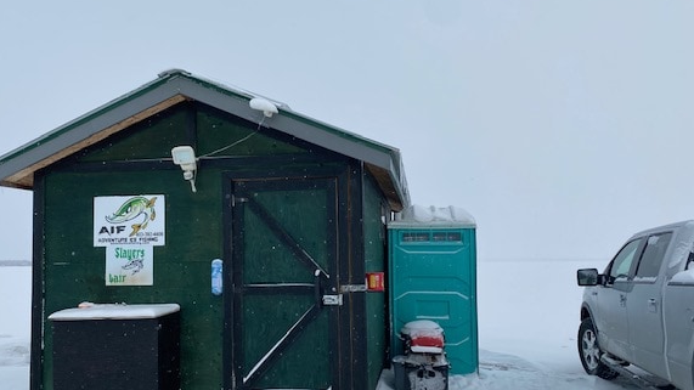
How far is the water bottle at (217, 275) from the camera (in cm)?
503.9
